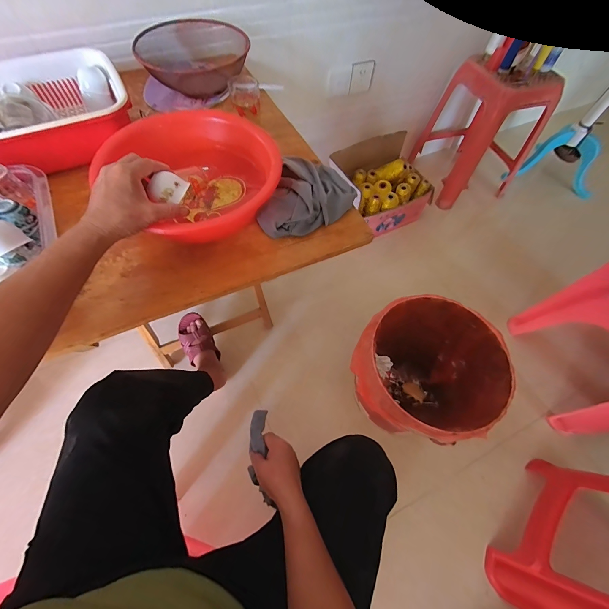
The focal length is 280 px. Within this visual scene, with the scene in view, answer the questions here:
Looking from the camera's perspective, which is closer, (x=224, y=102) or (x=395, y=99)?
(x=224, y=102)

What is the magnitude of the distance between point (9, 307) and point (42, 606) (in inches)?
9.68

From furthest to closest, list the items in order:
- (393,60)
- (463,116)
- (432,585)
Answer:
(463,116) → (393,60) → (432,585)

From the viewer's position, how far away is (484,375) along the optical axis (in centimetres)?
70.2

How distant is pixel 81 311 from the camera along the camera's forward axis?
1.308 ft

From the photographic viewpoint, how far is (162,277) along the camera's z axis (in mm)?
424

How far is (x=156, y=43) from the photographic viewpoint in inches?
26.22

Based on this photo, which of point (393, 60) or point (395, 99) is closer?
point (393, 60)

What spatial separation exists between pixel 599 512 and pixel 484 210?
131.0 cm

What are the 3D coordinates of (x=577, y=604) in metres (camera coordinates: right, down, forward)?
(0.518, 0.570, 0.539)

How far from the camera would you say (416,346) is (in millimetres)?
840

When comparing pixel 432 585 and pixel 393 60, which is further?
pixel 393 60

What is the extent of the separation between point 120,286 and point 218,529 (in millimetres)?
672

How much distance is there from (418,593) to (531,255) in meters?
1.41

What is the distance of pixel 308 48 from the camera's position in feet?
2.69

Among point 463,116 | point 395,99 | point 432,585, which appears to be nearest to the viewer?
point 432,585

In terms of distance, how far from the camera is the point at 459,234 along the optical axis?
1606 mm

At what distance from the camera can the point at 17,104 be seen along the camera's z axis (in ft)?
1.56

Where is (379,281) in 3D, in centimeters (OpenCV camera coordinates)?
(25.3, -7.6, 95.9)

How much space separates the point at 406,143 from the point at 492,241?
693 mm

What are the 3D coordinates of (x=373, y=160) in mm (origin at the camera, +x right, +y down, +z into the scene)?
(275, -573, 1130)

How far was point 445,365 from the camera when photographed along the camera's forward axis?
0.81 meters

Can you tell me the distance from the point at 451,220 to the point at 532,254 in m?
0.43
